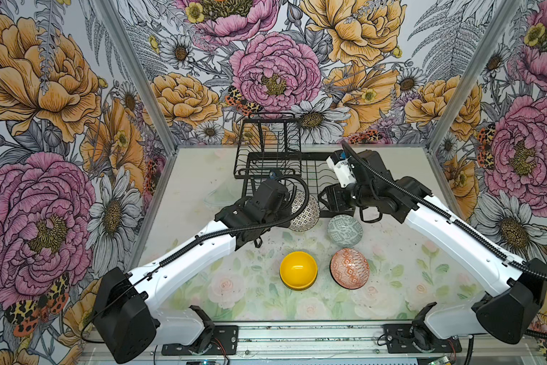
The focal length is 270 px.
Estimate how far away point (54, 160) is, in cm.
65.4
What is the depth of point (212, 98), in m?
1.088
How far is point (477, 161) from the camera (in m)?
0.989
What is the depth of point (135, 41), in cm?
91.3
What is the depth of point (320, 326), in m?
0.790
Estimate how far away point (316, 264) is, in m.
0.885
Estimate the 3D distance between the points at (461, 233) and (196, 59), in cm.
94.8
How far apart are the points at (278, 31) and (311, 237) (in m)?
0.703
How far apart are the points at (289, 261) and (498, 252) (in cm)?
54.8
